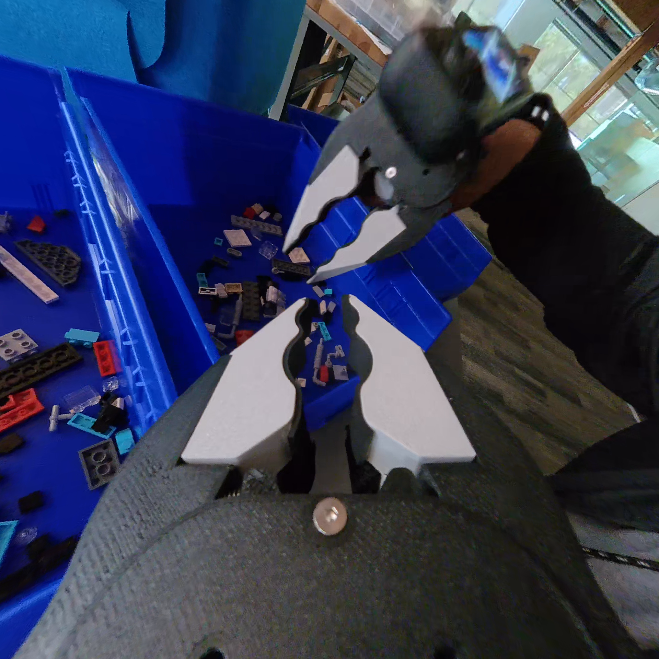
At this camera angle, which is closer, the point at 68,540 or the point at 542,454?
the point at 68,540

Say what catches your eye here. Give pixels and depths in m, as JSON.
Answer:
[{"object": "blue plastic bin", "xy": [228, 149], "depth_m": 0.290}]

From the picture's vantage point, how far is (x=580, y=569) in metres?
0.05

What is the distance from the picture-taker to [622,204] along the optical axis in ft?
12.77

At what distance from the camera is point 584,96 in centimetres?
463.9

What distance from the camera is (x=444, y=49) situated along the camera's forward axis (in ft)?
0.30

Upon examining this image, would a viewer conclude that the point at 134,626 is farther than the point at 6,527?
No

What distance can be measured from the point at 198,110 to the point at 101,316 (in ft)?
0.66

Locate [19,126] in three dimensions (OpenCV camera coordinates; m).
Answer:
(-0.210, -0.137, 0.187)

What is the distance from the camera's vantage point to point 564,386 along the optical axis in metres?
2.35

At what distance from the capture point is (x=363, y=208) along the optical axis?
290 millimetres

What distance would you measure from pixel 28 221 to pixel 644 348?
21.00 inches

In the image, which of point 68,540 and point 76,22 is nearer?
point 68,540

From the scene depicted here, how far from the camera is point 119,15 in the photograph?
0.20 m

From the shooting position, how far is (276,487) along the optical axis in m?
0.06

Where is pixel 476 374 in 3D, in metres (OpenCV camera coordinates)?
(0.981, 0.303, 1.839)

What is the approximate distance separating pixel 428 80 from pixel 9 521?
26.8cm

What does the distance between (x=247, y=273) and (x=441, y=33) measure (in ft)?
0.81
